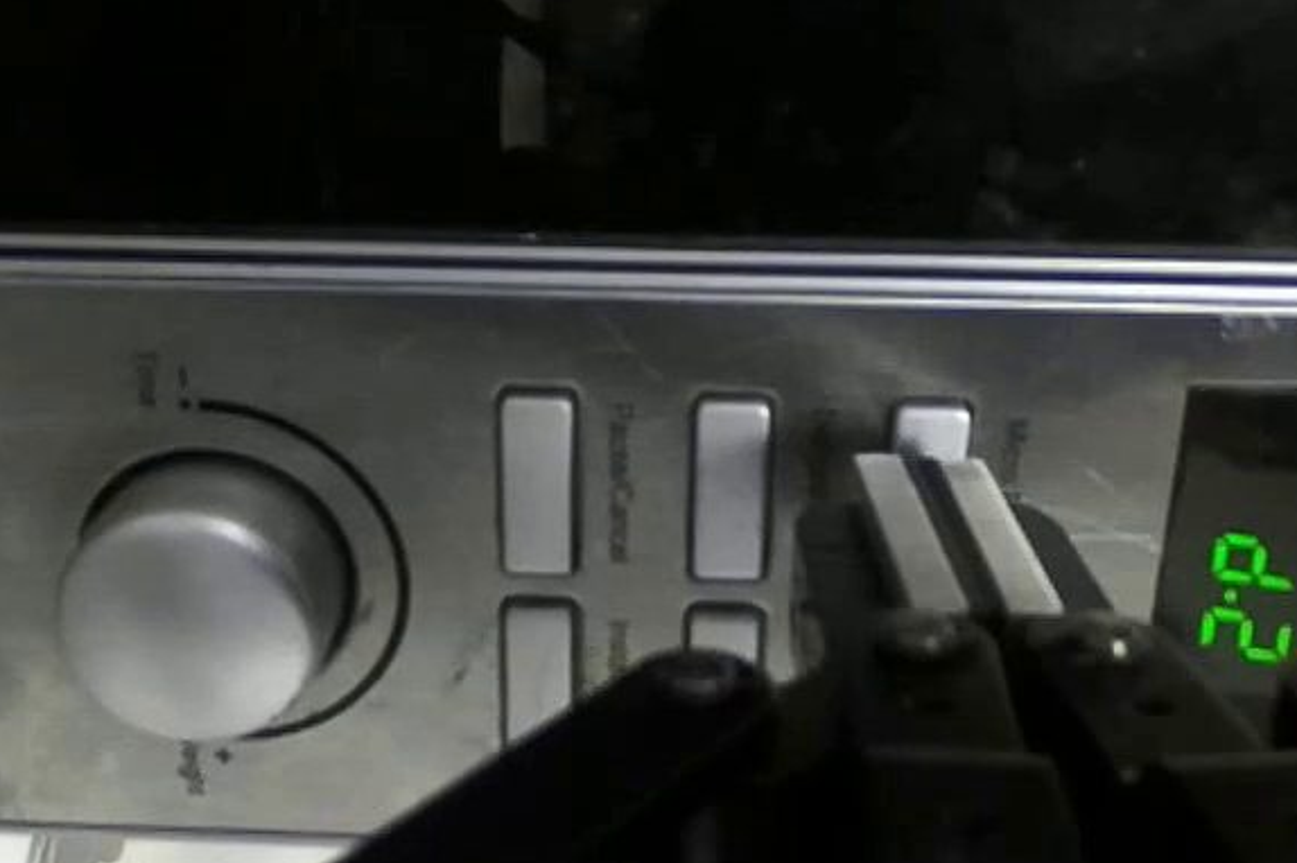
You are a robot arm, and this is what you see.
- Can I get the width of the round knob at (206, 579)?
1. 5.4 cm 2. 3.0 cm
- 2. 3.0 cm
